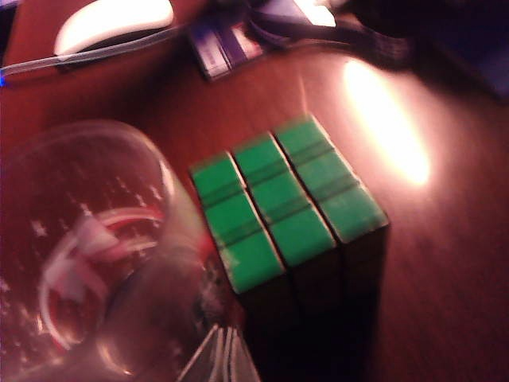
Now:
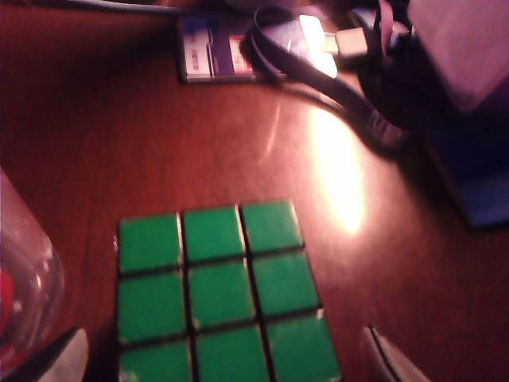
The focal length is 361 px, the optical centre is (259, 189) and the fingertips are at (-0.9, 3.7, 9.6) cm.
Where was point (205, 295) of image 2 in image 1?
[268, 200]
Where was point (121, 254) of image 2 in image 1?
[199, 193]
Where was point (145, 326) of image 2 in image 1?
[232, 230]
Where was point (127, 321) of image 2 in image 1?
[218, 231]
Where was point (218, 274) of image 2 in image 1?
[273, 185]
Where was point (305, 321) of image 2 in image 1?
[348, 193]
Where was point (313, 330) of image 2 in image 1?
[357, 197]
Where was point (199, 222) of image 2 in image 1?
[247, 156]
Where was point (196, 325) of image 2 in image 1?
[268, 219]
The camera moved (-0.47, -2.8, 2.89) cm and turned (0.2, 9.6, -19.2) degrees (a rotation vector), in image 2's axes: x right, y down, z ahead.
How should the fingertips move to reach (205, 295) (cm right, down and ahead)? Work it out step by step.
Same point in image 1: (268, 200)
Lens distortion: small
With the camera's turn undone = (268, 200) rotated by (-0.2, -9.6, 19.2) degrees = (204, 194)
Shift in y = 194 - 295 = -101 px
Pixels from centre = 194 - 189 = 5 px
Depth = (focal length · move down - pixels from centre · move ahead) / shift = (361 · (-2.8) - 5 · 2.89) / (-101) = (-1010.8 - 14.45) / (-101) = -1025.25 / (-101) = 10.2 cm
Right of the camera = (x - centre x) · depth / focal length = (205 - 259) · 10.2 / 361 = -1.5 cm
Down from the camera = (y - centre y) · depth / focal length = (295 - 189) · 10.2 / 361 = 3.0 cm
Offset = (right, down, depth) - fingertips = (-1.5, 3.0, 10.2) - (-0.9, 3.7, 9.6) = (-0.6, -0.7, 0.6) cm
Would the fingertips close on that exact spot? maybe
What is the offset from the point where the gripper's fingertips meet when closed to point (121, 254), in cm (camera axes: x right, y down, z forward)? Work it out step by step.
Same point in image 1: (199, 193)
Lens distortion: small
With the camera's turn undone = (199, 193) rotated by (-0.2, -9.6, 19.2) degrees = (138, 163)
Shift in y = 163 - 254 = -91 px
Pixels from centre = 163 - 189 = -26 px
Depth = (focal length · move down - pixels from centre · move ahead) / shift = (361 · (-2.8) - (-26) · 2.89) / (-91) = (-1010.8 - (-75.14)) / (-91) = -935.66 / (-91) = 10.3 cm
Right of the camera = (x - centre x) · depth / focal length = (121 - 259) · 10.3 / 361 = -3.9 cm
Down from the camera = (y - centre y) · depth / focal length = (254 - 189) · 10.3 / 361 = 1.9 cm
Offset = (right, down, depth) - fingertips = (-3.9, 1.9, 10.3) - (-0.9, 3.7, 9.6) = (-3.0, -1.8, 0.7) cm
Would the fingertips close on that exact spot? no
